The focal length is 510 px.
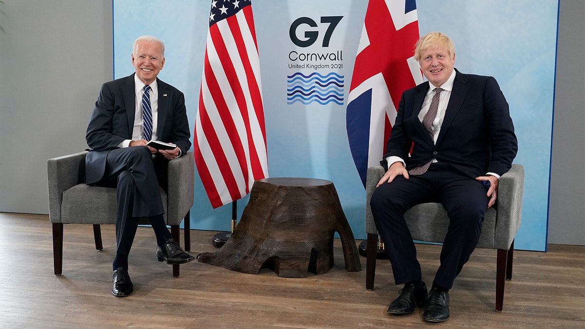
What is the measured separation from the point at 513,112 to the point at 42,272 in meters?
3.19

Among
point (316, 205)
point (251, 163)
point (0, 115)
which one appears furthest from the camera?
point (0, 115)

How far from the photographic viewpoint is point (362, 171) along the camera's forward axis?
333 centimetres

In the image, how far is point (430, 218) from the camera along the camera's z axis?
8.43 feet

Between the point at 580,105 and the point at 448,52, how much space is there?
1.46 meters

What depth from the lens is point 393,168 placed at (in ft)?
8.96

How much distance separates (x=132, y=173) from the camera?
2.67m

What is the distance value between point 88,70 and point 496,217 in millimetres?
3340

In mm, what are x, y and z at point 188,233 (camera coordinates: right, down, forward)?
(-699, 467, 3453)

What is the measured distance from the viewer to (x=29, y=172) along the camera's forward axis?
14.4 ft

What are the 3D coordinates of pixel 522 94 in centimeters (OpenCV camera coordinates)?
(158, -48, 352)

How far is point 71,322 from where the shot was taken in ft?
7.36

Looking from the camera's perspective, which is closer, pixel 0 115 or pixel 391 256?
pixel 391 256

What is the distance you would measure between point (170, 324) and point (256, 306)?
431 mm

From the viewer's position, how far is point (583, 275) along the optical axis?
303 centimetres

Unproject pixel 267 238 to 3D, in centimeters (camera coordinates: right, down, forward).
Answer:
(-15, 43, 299)

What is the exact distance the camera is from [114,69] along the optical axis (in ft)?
13.4

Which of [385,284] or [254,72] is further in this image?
[254,72]

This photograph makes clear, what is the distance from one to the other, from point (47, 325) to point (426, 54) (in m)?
2.26

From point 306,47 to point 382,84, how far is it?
81 centimetres

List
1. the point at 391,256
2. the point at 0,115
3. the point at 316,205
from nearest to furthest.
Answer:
the point at 391,256 → the point at 316,205 → the point at 0,115

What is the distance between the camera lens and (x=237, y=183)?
11.6 ft

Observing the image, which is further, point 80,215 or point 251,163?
point 251,163
